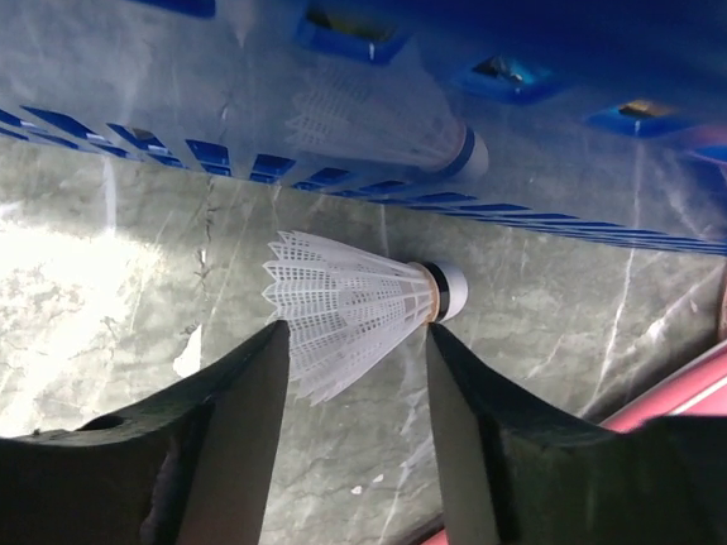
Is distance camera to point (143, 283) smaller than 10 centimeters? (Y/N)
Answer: N
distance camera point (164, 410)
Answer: 8.3 centimeters
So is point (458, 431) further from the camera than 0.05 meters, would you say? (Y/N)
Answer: Y
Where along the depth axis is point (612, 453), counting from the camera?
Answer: 3.9 centimeters
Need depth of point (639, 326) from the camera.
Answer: 25.8 centimeters
